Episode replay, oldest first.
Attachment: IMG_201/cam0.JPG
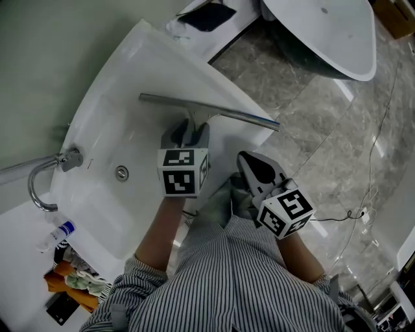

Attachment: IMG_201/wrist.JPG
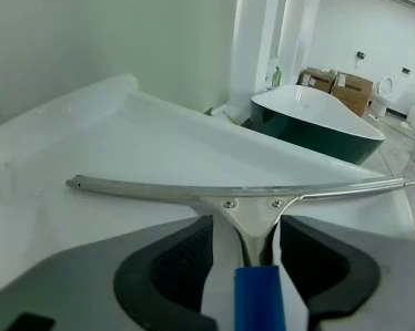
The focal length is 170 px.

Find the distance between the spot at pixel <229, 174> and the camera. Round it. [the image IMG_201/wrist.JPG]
0.20 metres.

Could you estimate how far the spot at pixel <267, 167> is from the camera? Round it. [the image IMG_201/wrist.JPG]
0.20 metres.

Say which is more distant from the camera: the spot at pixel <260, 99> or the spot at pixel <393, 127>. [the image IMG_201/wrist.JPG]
The spot at pixel <393, 127>.

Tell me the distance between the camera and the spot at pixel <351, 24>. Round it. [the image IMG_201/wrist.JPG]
1.90 metres.

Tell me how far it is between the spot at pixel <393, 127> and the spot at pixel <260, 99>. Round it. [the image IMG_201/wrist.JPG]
3.24 metres.

